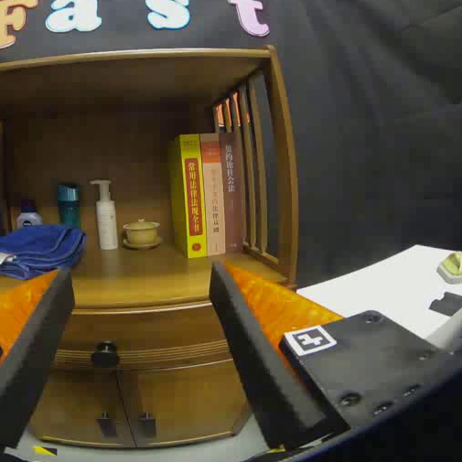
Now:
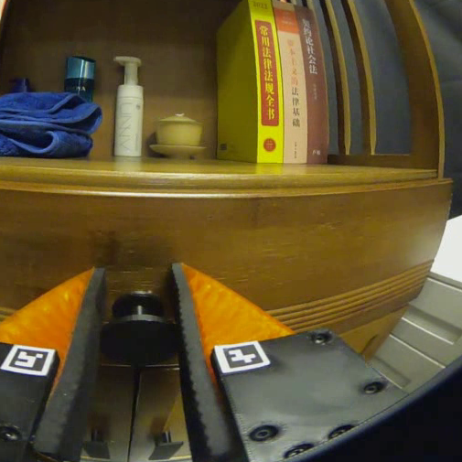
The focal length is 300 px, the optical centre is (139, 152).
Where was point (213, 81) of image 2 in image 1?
[166, 185]
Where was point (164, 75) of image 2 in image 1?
[129, 183]
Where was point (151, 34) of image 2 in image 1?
[116, 149]
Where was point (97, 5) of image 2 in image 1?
[72, 134]
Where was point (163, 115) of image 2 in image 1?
[130, 220]
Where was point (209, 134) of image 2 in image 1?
[165, 226]
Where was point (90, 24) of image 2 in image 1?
[69, 150]
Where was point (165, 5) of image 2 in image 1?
[124, 129]
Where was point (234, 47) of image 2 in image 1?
[174, 171]
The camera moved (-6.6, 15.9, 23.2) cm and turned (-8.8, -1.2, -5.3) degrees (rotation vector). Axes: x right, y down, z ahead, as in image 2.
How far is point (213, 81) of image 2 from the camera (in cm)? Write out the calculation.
In image 1: (166, 185)
Lens distortion: too large to triangulate
Estimated depth ≈ 59.1 cm
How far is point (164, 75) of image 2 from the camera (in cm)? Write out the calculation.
In image 1: (129, 183)
Lens distortion: too large to triangulate
Estimated depth ≈ 58.7 cm
